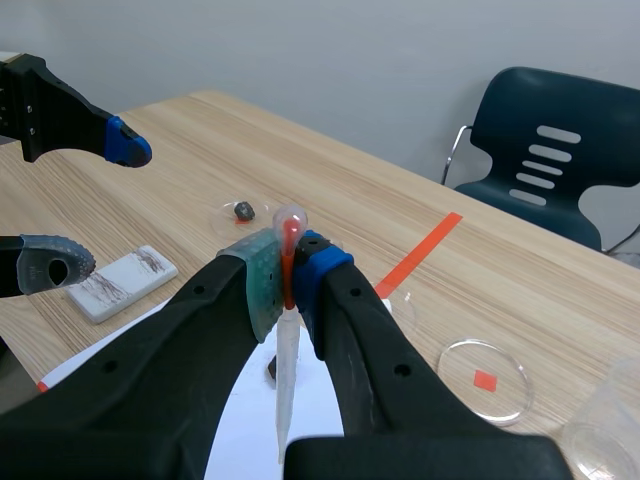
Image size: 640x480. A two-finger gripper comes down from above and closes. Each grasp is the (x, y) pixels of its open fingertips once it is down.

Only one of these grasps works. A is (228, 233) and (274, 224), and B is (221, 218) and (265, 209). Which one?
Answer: B

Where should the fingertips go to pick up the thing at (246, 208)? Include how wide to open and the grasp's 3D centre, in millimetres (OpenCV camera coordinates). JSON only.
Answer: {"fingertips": [[232, 205], [258, 227]], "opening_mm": 66, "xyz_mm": [-115, -32, 556]}

